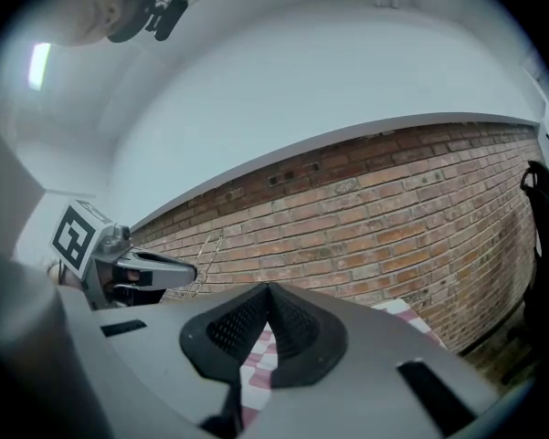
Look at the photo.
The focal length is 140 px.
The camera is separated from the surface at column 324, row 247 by 52.9 cm.
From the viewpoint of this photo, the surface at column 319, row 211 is 53.9 cm away.
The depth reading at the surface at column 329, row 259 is 52.2 cm.
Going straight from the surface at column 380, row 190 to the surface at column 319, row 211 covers 26.3 cm.
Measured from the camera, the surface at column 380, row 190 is 46.2 cm away.
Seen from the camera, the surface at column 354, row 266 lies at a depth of 48.8 cm.
